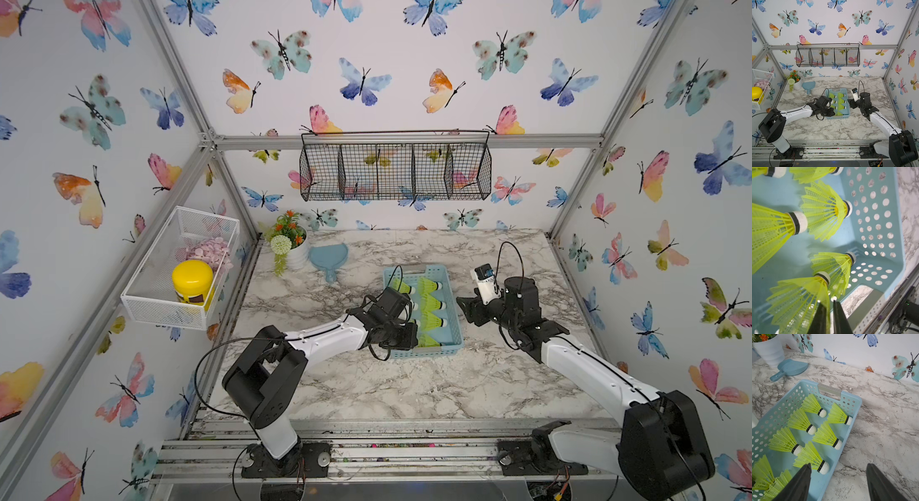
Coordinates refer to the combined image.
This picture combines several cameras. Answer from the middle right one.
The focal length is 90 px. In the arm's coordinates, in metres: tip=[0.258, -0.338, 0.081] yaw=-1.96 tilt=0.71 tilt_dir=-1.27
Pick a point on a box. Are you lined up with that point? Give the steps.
Box: pixel (786, 259)
Where the gripper would land, going straight down: (829, 305)
Error right in the picture ≈ -0.028 m
Error up in the picture ≈ 0.039 m
Picture right, in the arm's axes = (cos(yaw), sin(yaw)) = (cos(-1.96), sin(-1.96)) = (-0.379, -0.925)
Picture up, in the arm's axes = (-sin(yaw), cos(yaw)) = (0.925, -0.379)
Move = error right · picture right + error up · picture up = -0.028 · (-0.379, -0.925) + 0.039 · (0.925, -0.379) = (0.047, 0.011) m
Goal = tip + move = (0.258, -0.338) + (0.047, 0.011) = (0.305, -0.327) m
Length of the move = √(0.047² + 0.011²) = 0.048 m
Lined up (within 0.02 m)? 0.048 ≥ 0.02, so no
